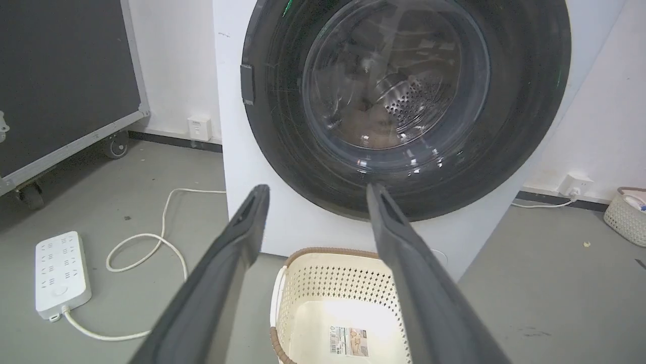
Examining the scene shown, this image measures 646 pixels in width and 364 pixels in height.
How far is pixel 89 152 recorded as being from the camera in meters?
1.060

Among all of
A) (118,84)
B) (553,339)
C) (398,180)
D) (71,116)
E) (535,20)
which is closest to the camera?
(535,20)

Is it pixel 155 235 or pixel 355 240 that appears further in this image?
pixel 155 235

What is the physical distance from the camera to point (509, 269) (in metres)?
0.756

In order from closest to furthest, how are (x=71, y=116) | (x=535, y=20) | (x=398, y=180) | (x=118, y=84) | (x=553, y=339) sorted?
(x=535, y=20) → (x=398, y=180) → (x=553, y=339) → (x=71, y=116) → (x=118, y=84)

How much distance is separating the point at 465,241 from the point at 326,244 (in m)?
0.327

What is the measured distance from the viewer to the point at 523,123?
37.8 cm

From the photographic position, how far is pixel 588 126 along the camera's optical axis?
0.925 metres

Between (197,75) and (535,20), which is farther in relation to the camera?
(197,75)

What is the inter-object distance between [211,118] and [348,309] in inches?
37.54

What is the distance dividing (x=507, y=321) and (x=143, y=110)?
1.506 metres

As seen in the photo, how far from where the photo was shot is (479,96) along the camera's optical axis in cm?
41.8

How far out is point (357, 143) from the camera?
52.1 centimetres

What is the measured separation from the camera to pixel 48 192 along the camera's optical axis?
81.3cm

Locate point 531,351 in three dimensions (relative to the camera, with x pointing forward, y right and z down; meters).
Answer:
(0.549, 0.493, 0.410)

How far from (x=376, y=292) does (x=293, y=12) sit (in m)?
0.593

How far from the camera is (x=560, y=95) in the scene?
34.2 cm

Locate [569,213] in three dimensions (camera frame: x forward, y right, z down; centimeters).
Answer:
(104.8, 109.6, 16.3)

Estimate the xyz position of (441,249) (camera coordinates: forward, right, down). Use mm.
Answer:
(590, 288, 177)

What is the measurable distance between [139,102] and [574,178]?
1.912 m

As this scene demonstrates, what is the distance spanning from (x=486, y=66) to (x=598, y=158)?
109.0cm

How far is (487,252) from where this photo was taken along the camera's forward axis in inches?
31.74

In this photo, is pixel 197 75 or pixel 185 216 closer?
pixel 185 216
